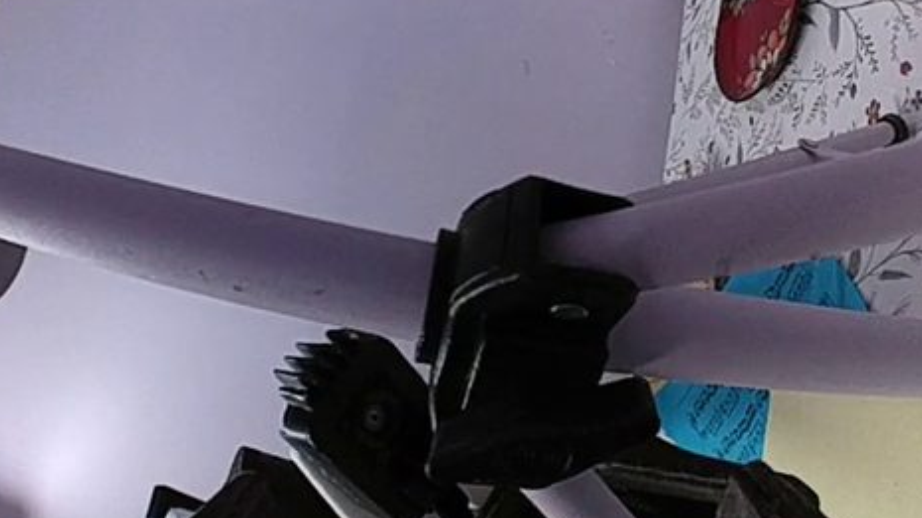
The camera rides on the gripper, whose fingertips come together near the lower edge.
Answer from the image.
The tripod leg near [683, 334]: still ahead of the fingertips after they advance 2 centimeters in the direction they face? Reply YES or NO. YES
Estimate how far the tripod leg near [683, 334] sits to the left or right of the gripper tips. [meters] 0.038 meters right
